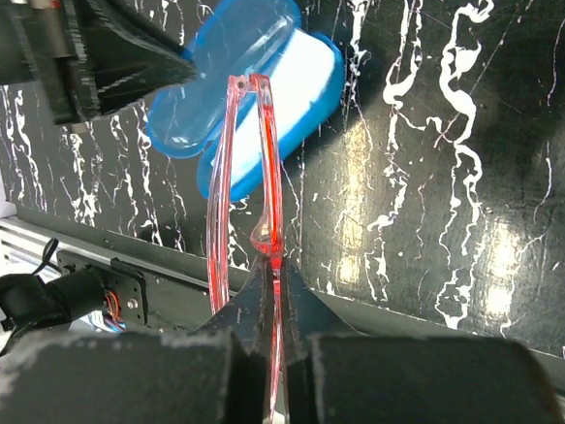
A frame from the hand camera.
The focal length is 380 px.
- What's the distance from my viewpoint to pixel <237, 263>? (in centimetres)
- Depth: 40.7 cm.
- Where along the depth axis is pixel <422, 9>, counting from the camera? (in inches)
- Approximately 10.2 in.
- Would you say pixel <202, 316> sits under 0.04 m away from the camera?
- no
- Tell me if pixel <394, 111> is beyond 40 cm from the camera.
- no
